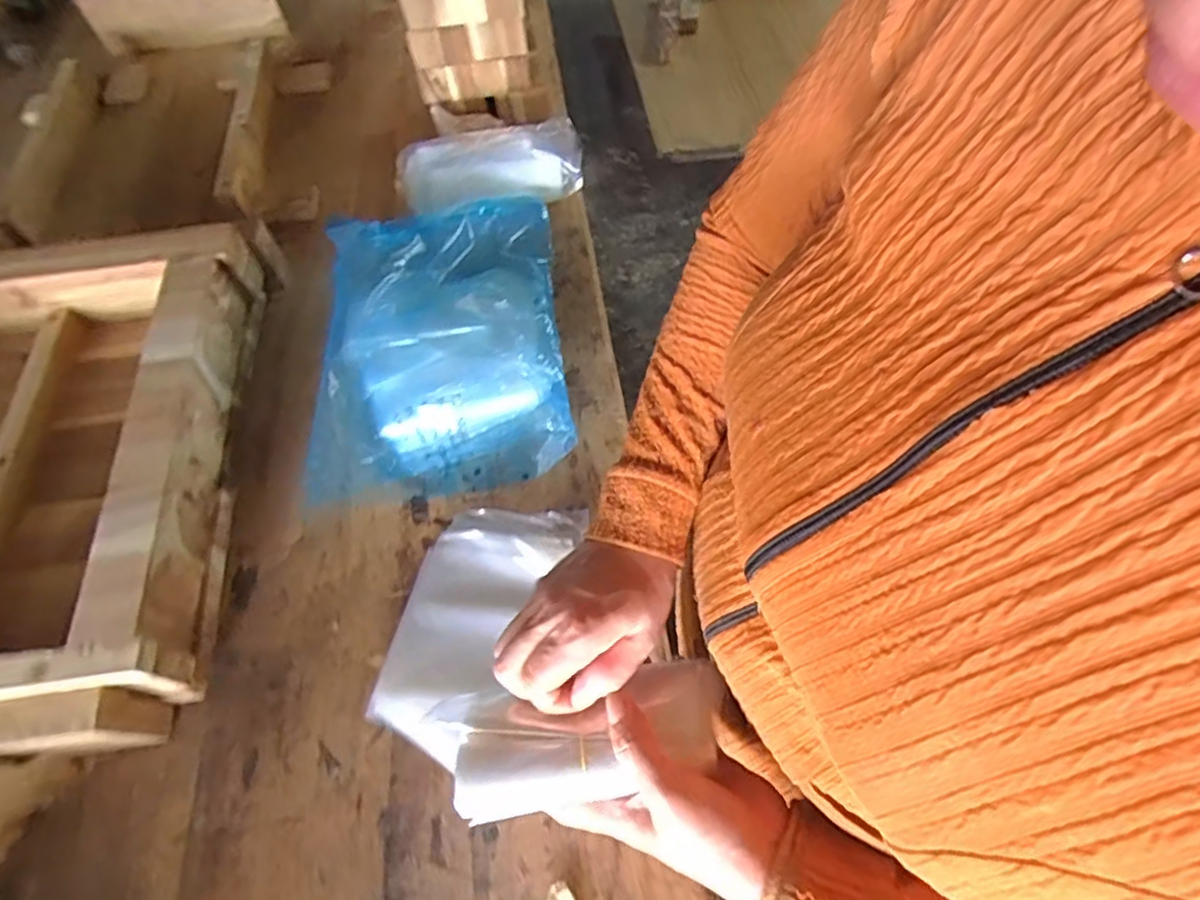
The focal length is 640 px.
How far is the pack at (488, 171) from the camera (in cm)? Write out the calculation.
Endpoints: (397, 185), (582, 154)
True span ≈ 20.6 cm
Apparent span = √((582 - 397)² + (185 - 154)²) = 188 px
Distance = focal length · true span / apparent span = 640 · 20.6 / 188 = 70.1 cm
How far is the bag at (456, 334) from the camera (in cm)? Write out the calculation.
Endpoints: (446, 210), (446, 497)
True span ≈ 27.5 cm
Apparent span = 497 - 210 = 287 px
Distance = focal length · true span / apparent span = 640 · 27.5 / 287 = 61.3 cm
